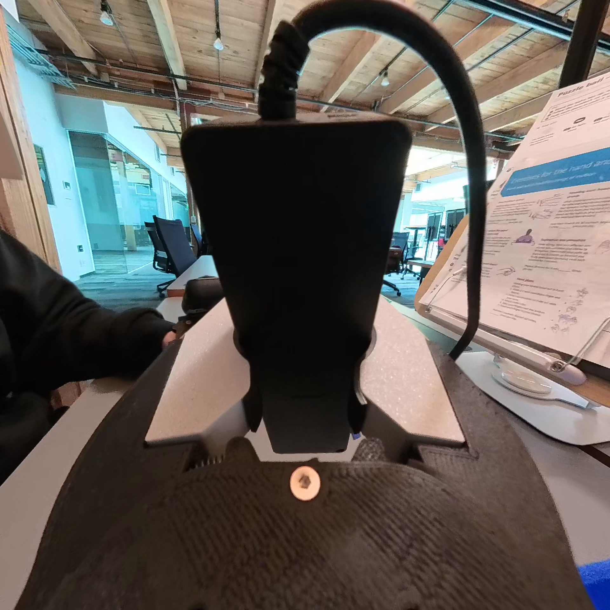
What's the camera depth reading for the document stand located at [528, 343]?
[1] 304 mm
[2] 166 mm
1
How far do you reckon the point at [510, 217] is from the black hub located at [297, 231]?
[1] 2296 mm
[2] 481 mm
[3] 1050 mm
2
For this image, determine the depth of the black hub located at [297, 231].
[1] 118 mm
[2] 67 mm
2
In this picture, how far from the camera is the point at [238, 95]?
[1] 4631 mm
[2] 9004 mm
1
